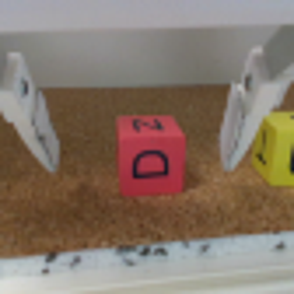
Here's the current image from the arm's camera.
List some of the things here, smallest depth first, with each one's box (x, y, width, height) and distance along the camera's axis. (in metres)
- red letter cube: [116, 116, 70, 80], 0.190 m
- yellow letter cube: [252, 112, 42, 74], 0.201 m

